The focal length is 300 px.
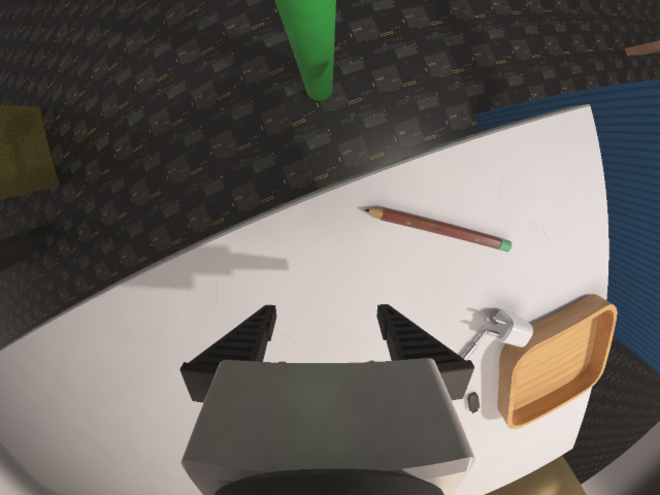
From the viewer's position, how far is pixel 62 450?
1.215ft

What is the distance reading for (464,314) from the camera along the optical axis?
0.816 ft

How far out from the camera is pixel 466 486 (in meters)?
0.352

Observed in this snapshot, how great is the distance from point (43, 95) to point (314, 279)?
174.8 cm

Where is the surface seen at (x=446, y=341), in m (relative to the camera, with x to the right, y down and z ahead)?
(0.110, 0.089, 0.257)

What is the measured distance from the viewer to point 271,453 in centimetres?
6.5

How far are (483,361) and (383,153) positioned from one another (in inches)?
33.49

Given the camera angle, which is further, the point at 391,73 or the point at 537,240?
the point at 391,73

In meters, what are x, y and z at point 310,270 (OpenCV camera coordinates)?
(-0.015, 0.018, 0.236)

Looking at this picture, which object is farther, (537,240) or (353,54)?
(353,54)

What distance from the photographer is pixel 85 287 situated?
1.146m

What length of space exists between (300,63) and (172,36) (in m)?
0.744

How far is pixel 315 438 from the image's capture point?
0.232 feet

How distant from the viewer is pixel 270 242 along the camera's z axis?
229mm

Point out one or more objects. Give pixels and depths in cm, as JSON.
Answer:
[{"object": "plug", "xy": [472, 345], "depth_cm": 25.3}, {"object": "pencil", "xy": [439, 228], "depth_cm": 21.6}, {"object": "tray", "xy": [556, 361], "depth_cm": 26.9}]

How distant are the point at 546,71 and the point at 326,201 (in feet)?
4.345

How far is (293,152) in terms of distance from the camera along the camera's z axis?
0.989 meters

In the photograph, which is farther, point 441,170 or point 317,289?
point 317,289
